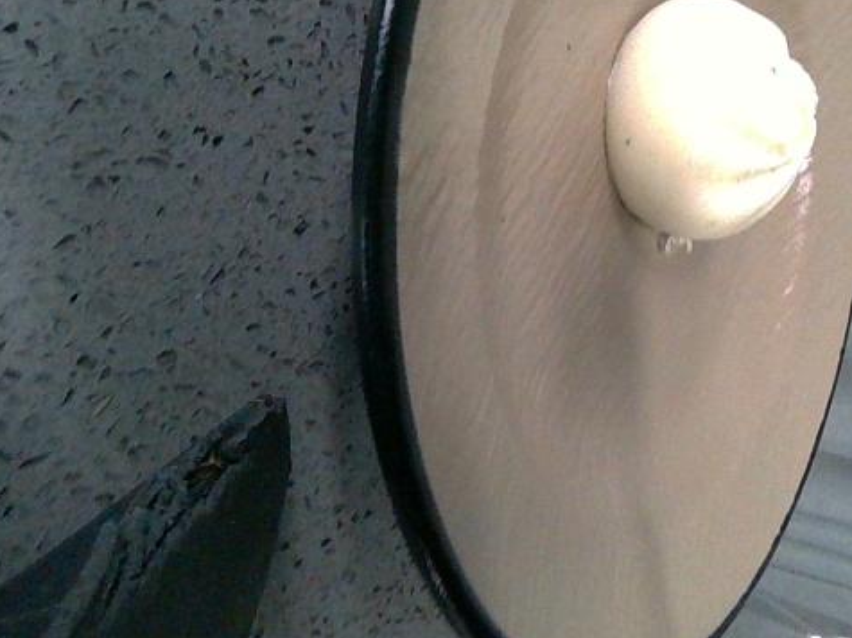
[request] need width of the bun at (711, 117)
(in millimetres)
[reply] 46 millimetres or so.
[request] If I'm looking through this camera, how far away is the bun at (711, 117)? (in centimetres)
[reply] Maybe 14.6 centimetres.
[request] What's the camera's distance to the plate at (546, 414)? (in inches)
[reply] Somewhere near 5.9 inches.
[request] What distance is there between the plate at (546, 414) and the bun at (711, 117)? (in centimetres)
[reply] Looks like 7.0 centimetres.
